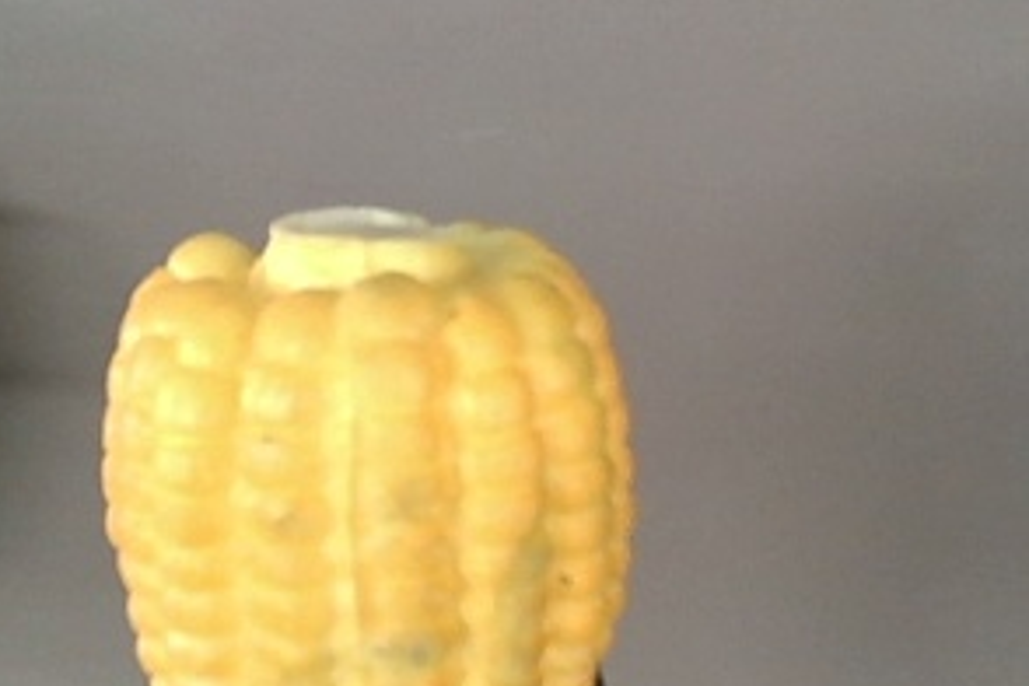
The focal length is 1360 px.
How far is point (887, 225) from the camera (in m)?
0.43
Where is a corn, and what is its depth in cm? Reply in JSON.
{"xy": [362, 425], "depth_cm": 11.1}
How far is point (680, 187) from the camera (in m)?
0.45
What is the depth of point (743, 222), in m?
0.44
